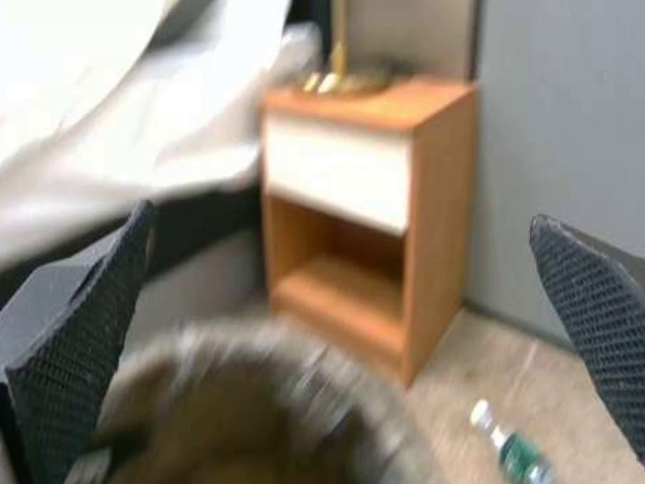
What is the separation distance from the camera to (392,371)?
3.046ft

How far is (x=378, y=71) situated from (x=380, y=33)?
127 mm

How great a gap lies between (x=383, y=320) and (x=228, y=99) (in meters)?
0.482

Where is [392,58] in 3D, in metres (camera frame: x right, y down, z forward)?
(0.165, -0.329, 1.055)

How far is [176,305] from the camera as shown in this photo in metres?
0.948

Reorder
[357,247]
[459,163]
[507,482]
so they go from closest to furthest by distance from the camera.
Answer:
[507,482] < [459,163] < [357,247]

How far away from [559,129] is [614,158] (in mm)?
103

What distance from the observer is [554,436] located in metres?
0.807

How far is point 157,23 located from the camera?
78.2cm

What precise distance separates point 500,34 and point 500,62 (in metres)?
0.041

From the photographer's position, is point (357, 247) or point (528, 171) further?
point (357, 247)

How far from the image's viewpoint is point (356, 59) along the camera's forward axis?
3.646ft

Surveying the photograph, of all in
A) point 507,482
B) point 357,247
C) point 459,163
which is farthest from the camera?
point 357,247

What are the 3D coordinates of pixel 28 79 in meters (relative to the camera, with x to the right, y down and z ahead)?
(-0.413, -0.172, 0.603)

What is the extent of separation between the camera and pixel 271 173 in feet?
3.137

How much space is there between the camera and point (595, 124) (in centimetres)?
83.2

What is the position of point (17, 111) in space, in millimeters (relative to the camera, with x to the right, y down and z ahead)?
(-421, -135, 593)

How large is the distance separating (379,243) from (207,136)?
0.535m

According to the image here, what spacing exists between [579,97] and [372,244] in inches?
22.05

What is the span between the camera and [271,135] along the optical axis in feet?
3.032

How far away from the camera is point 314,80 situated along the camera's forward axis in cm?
91.3

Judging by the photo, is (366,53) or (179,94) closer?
(179,94)

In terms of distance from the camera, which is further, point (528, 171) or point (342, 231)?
point (342, 231)
